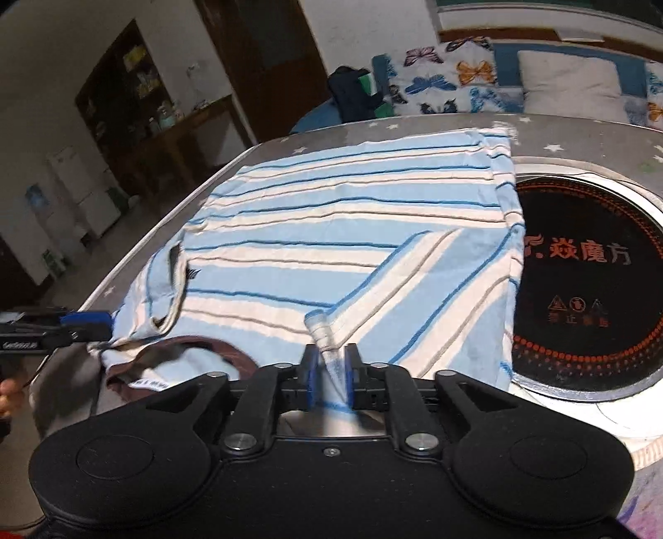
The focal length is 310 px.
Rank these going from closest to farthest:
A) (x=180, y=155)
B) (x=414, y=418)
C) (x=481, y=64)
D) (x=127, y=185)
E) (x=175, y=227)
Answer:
(x=414, y=418) < (x=175, y=227) < (x=481, y=64) < (x=180, y=155) < (x=127, y=185)

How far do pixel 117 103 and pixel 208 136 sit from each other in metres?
1.833

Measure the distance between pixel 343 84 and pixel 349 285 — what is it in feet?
4.257

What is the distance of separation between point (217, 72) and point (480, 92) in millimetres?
2082

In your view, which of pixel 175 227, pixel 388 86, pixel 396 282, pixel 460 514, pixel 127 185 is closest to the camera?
pixel 460 514

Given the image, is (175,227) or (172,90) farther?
(172,90)

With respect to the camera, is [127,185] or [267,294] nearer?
[267,294]

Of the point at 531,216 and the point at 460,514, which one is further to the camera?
the point at 531,216

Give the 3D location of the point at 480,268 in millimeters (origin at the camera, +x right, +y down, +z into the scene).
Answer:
(98, -6, 191)

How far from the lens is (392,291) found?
20.2cm

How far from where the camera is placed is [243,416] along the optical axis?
0.217ft

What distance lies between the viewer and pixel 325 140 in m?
0.523

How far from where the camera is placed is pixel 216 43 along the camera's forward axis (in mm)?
1879

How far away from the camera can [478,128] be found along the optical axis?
35.5 centimetres

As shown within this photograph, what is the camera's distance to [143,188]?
2.397 metres

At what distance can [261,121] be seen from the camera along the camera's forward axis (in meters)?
2.425

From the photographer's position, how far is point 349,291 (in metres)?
0.219

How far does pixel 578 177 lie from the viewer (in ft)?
0.793

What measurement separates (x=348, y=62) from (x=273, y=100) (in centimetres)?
91.8

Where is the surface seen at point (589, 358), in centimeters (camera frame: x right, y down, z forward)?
(14.8, 4.8, 12.9)

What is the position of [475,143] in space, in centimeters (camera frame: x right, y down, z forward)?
(17.6, -16.5, 33.0)

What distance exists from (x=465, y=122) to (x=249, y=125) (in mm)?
2442

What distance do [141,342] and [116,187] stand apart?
15.488 ft
